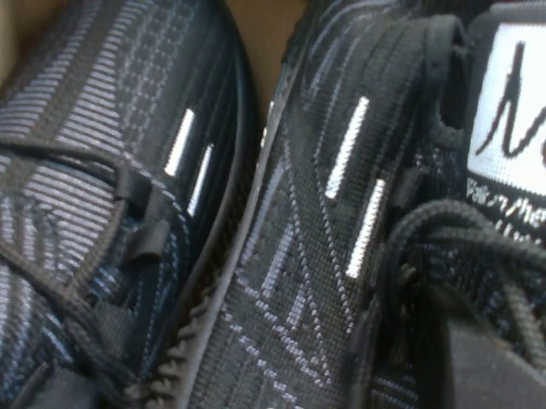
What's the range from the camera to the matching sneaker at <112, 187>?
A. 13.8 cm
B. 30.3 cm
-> A
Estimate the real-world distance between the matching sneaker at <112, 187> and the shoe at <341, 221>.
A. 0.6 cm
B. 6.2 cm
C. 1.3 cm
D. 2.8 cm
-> B
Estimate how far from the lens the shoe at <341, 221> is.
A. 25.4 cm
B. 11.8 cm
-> B
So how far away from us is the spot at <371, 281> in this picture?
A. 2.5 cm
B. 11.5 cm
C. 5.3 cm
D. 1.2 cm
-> B
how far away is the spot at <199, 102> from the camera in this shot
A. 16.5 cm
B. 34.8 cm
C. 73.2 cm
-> A
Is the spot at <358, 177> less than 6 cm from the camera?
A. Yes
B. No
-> B
